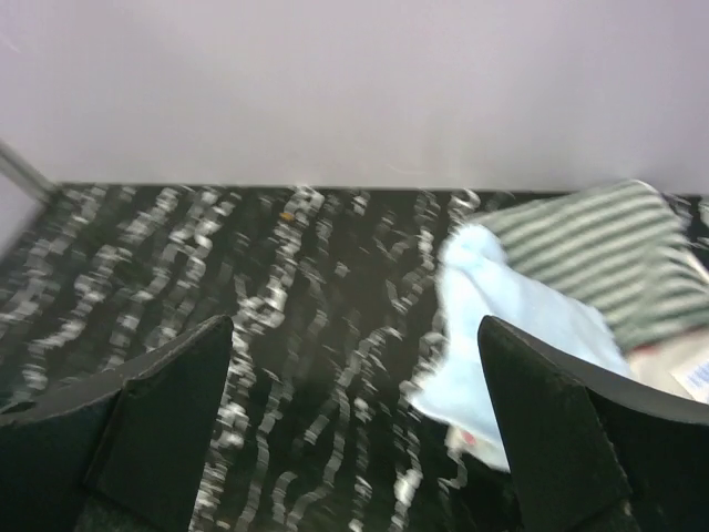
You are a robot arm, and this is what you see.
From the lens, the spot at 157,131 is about 59.0 centimeters away.
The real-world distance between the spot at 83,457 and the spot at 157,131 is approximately 61.1 centimeters.
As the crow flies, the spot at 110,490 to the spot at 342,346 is 38.2 centimeters.
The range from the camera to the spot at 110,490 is 7.7 centimeters.
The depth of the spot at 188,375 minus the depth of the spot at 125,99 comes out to -43.9 centimeters.
